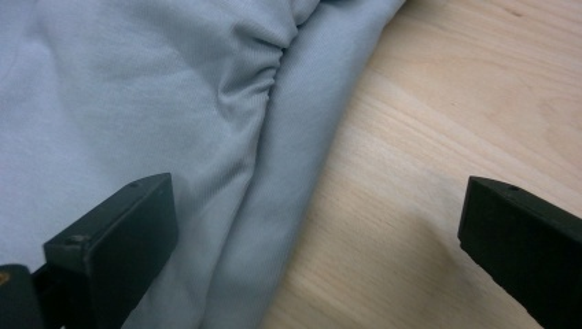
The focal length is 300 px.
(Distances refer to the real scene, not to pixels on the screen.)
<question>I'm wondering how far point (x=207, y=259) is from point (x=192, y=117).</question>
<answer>4.9 cm</answer>
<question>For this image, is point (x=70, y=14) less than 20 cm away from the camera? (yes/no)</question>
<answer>yes</answer>
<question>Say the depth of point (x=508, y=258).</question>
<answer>7.1 cm</answer>
